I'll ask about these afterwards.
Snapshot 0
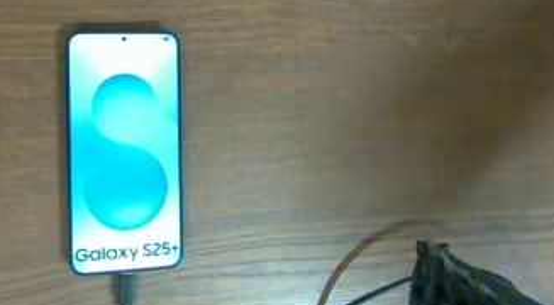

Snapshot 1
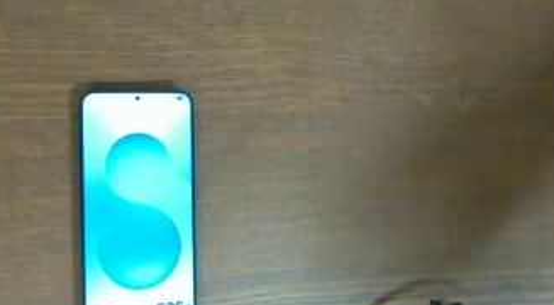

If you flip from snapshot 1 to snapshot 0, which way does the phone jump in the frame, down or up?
up
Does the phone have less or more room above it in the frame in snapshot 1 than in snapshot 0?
more
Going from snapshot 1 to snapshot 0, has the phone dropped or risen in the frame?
risen
